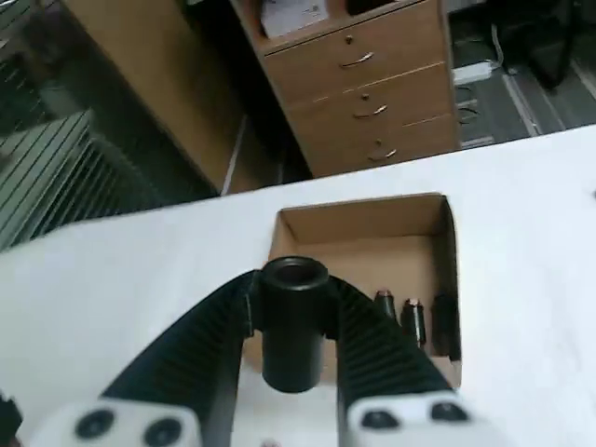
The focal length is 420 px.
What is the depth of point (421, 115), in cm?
142.9
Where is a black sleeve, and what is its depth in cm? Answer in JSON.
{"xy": [293, 325], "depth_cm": 13.0}
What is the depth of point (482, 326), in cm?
38.9
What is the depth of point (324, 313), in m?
0.132
